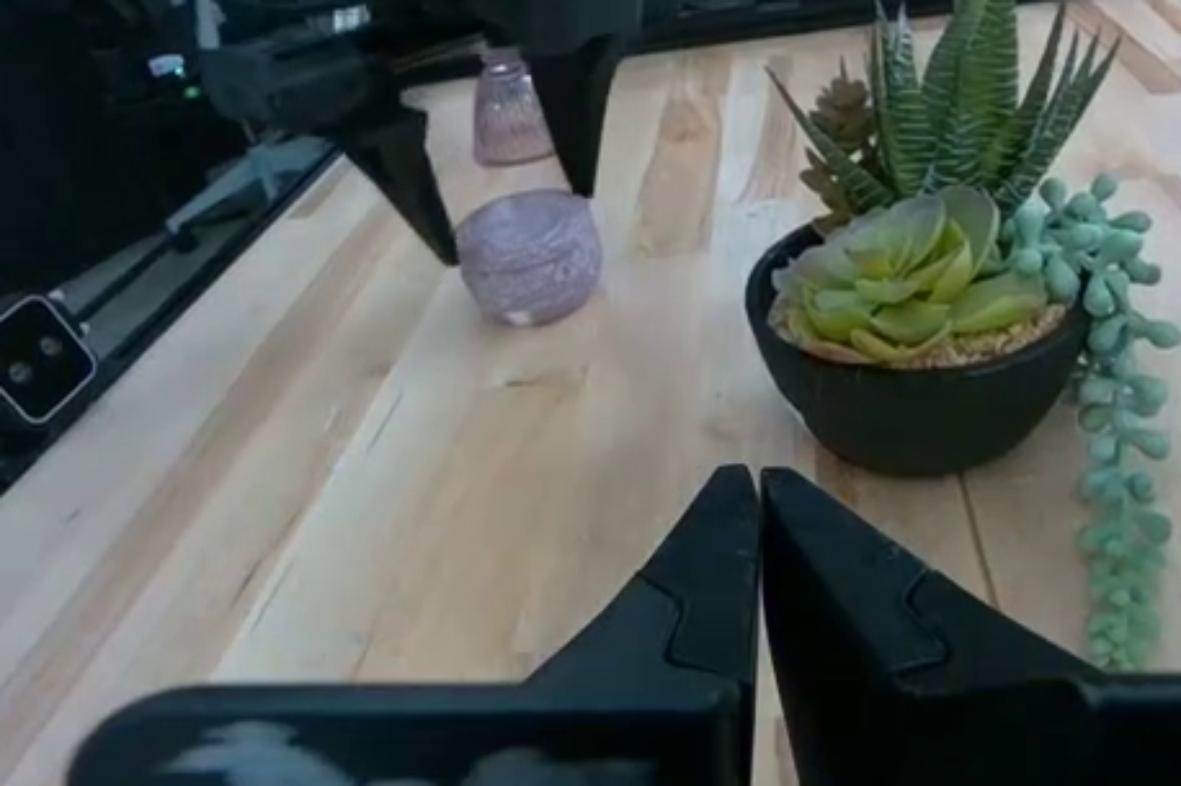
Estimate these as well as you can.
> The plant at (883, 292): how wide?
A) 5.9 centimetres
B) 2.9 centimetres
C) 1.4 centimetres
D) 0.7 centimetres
A
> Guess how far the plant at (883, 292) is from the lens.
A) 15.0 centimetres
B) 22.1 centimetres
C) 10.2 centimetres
B
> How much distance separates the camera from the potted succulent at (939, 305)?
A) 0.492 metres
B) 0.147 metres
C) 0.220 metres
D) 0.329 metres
C
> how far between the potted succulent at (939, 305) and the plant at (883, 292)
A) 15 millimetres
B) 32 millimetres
A
